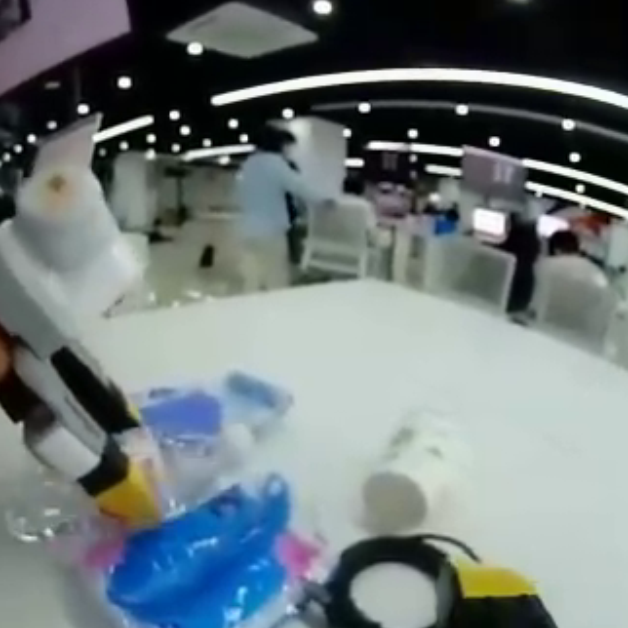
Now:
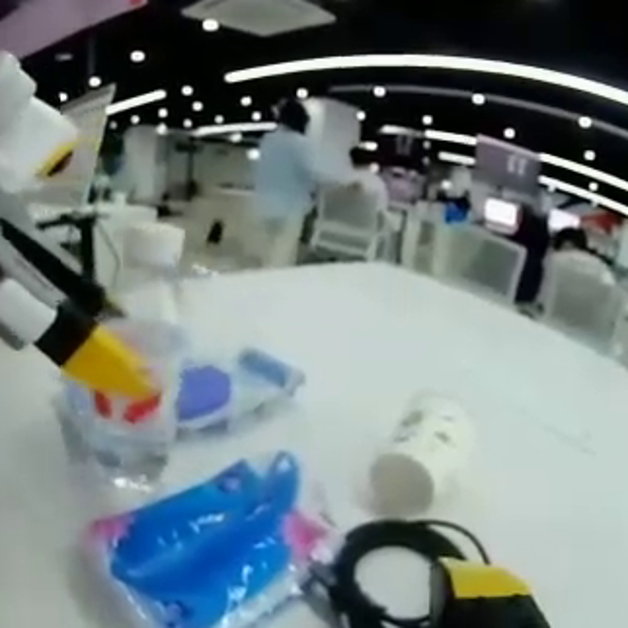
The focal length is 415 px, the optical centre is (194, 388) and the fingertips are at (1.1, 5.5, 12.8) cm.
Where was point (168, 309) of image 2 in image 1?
[161, 338]
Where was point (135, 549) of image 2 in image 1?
[131, 574]
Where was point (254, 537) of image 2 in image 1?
[248, 559]
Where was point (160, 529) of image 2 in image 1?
[156, 555]
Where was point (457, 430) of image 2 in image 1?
[449, 444]
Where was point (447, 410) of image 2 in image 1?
[439, 425]
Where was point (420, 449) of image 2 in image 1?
[412, 465]
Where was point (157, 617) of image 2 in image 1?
out of view
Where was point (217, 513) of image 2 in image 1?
[211, 538]
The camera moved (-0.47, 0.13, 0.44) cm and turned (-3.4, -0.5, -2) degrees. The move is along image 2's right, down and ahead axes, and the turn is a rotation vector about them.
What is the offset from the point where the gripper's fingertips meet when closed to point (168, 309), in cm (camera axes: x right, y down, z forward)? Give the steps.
Same point in image 1: (161, 338)
Lens distortion: small
Corrected for the turn = (161, 338) rotated by (3.4, 0.5, 2) degrees = (167, 312)
Disparity in y = 312 - 309 = 3 px, too small to triangulate
Depth ≈ 22.5 cm
Right of the camera = (x - centre x) · depth / focal length = (168 - 194) · 22.5 / 415 = -1.4 cm
Down from the camera = (y - centre y) · depth / focal length = (309 - 388) · 22.5 / 415 = -4.3 cm
Offset = (right, down, depth) - fingertips = (-1.4, -4.3, 22.5) - (1.1, 5.5, 12.8) = (-2.5, -9.8, 9.7) cm
Between the fingers? no
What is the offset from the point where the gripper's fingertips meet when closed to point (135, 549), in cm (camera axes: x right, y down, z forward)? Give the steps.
Same point in image 1: (131, 574)
Lens distortion: too large to triangulate
Depth ≈ 20.8 cm
Right of the camera ≈ -3.1 cm
Down from the camera ≈ 8.6 cm
Offset = (right, down, depth) - fingertips = (-3.1, 8.6, 20.8) - (1.1, 5.5, 12.8) = (-4.2, 3.1, 8.0) cm
Between the fingers? no
